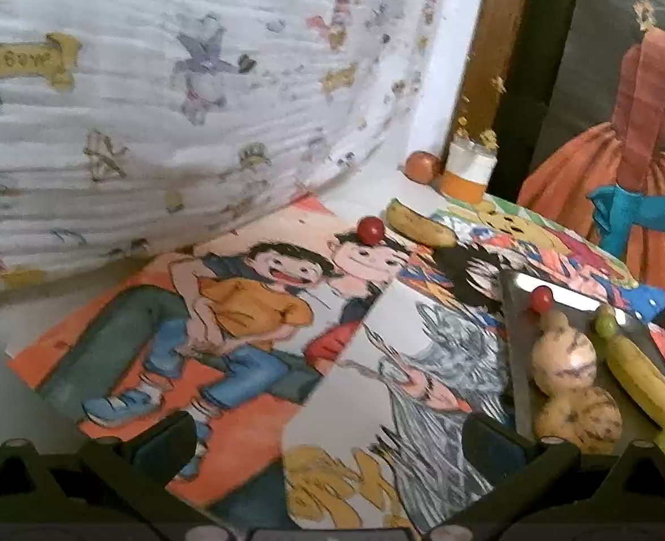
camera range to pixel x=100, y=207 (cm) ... 21.2
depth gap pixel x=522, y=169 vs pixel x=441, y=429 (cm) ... 69.3
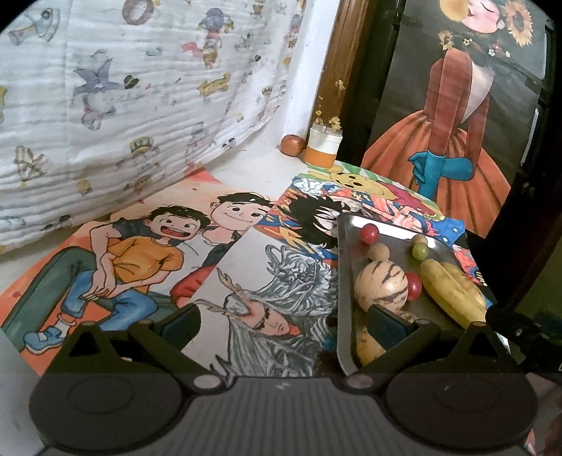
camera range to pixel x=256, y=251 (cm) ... 26.1
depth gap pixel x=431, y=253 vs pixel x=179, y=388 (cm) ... 31.6
